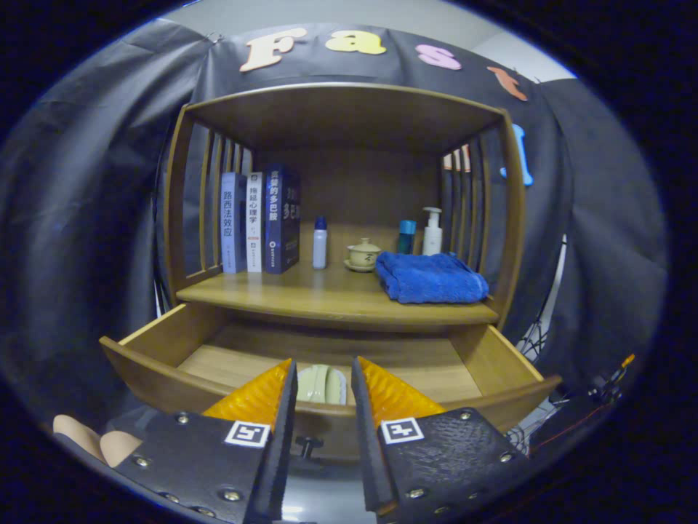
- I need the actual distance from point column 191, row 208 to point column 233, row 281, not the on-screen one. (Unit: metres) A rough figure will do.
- ~0.41 metres.
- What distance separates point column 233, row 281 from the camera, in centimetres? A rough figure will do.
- ~42 centimetres.
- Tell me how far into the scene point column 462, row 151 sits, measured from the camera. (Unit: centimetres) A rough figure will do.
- ~45 centimetres.
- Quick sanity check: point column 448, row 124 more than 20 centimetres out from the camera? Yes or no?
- Yes.
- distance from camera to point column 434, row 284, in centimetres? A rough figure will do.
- ~35 centimetres.
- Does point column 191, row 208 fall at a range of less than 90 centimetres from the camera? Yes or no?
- Yes.
